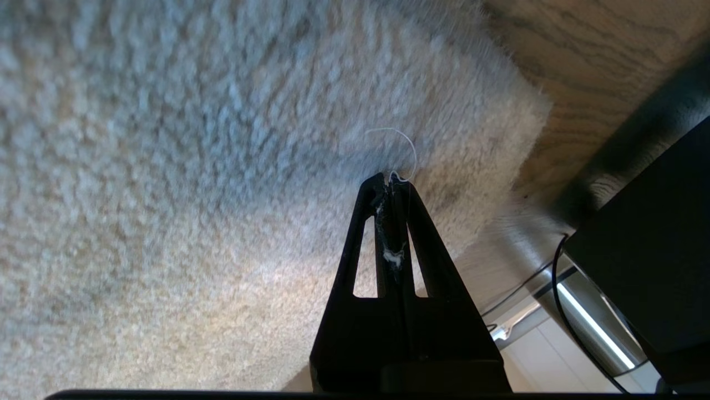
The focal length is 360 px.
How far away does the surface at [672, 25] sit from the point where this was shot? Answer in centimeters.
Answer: That's 23.8 cm.
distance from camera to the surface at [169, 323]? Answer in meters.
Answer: Close to 0.164 m.
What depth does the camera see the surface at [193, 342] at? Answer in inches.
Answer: About 7.4 in.
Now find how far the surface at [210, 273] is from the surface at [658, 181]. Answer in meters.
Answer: Around 0.321 m.
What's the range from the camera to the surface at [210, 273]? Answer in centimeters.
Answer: It's about 15.3 cm away.
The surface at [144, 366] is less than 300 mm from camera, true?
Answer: Yep
